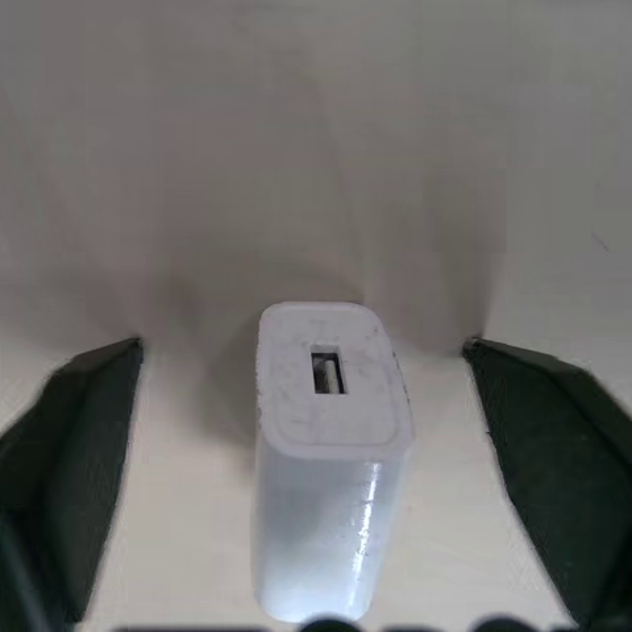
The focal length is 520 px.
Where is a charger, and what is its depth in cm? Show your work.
Location: (332, 454)
Opposite edges: (256, 461), (405, 464)
Apparent span = sqrt((405 - 256)**2 + (464 - 461)**2) = 149 px
Real span ~ 2.2 cm
Depth = focal length * real span / apparent span = 520 * 2.2 / 149 = 7.7 cm
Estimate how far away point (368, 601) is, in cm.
10.1
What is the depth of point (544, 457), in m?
0.079
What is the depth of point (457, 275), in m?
0.092
